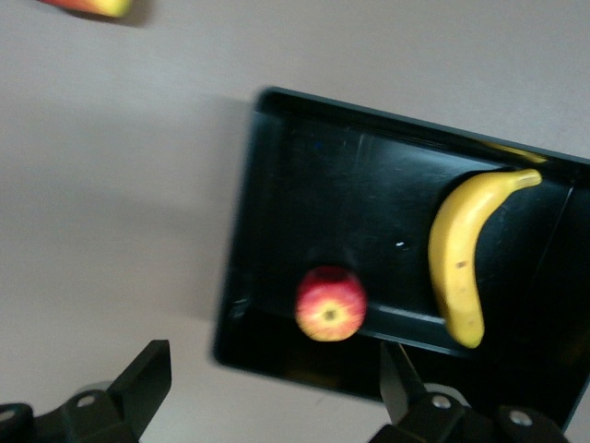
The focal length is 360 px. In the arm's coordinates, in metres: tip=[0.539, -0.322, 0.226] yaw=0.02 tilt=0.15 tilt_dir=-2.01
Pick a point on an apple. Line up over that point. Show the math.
Apple: at (330, 304)
Spot straight below the gripper: (301, 237)
Error right in the picture ~ 0.029 m
Error up in the picture ~ -0.050 m
Picture right, in the arm's axes = (cos(yaw), sin(yaw)) = (cos(0.02), sin(0.02)) = (1.000, 0.020)
Picture up, in the arm's axes = (-sin(yaw), cos(yaw)) = (-0.020, 1.000)
Move = error right * picture right + error up * picture up = 0.029 * (1.000, 0.020) + (-0.050) * (-0.020, 1.000) = (0.030, -0.049) m
New position = tip + move = (0.539, -0.322) + (0.030, -0.049) = (0.569, -0.371) m
Distance to move = sqrt(0.030**2 + (-0.049)**2) = 0.057 m
Lined up before the move (within 0.02 m)? 0.057 >= 0.02, so no
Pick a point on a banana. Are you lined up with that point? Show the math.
Banana: at (459, 221)
Spot straight below the gripper: (301, 237)
Error right in the picture ~ 0.150 m
Error up in the picture ~ 0.025 m
Picture right, in the arm's axes = (cos(yaw), sin(yaw)) = (cos(0.02), sin(0.02)) = (1.000, 0.020)
Picture up, in the arm's axes = (-sin(yaw), cos(yaw)) = (-0.020, 1.000)
Move = error right * picture right + error up * picture up = 0.150 * (1.000, 0.020) + 0.025 * (-0.020, 1.000) = (0.149, 0.028) m
New position = tip + move = (0.539, -0.322) + (0.149, 0.028) = (0.688, -0.294) m
Distance to move = sqrt(0.149**2 + 0.028**2) = 0.152 m
Lined up (within 0.02 m)? 0.152 >= 0.02, so no
